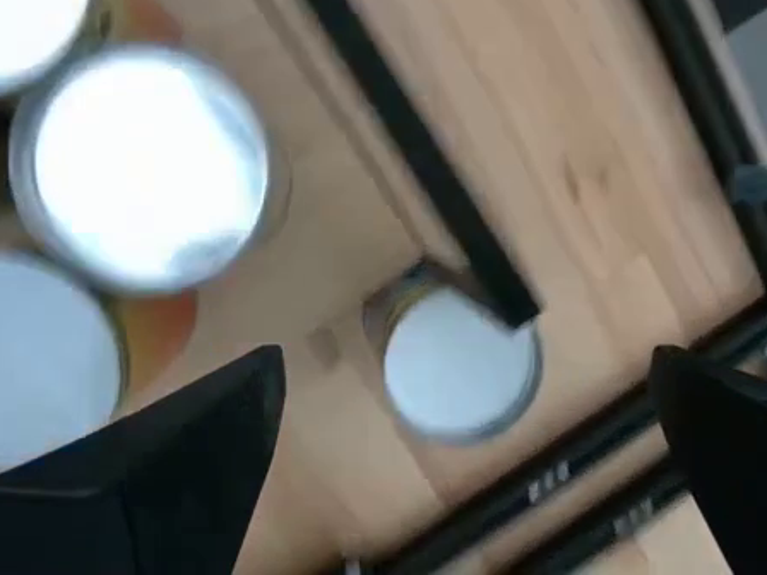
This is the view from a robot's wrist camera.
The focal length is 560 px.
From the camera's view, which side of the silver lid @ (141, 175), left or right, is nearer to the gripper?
right
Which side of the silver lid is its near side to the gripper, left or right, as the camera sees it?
right
